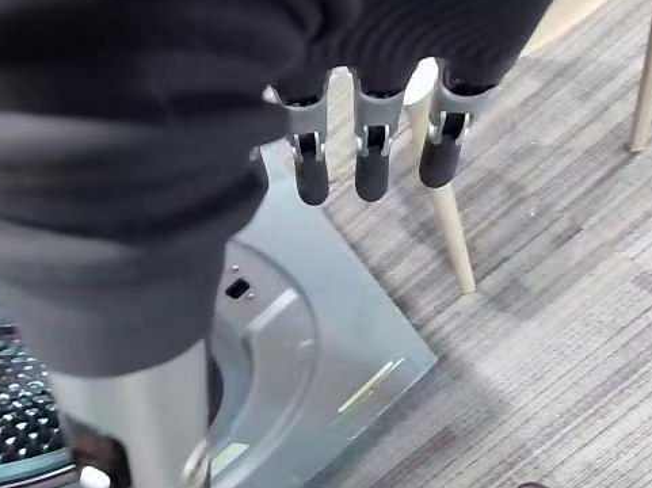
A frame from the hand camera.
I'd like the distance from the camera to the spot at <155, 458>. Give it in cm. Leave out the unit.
7.3
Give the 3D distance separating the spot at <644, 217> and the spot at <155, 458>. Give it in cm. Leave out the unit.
72.8
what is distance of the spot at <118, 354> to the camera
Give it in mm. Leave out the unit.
62
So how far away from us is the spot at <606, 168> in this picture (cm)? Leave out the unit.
67.7
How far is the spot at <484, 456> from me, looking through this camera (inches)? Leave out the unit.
21.5
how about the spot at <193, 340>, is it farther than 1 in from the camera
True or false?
true
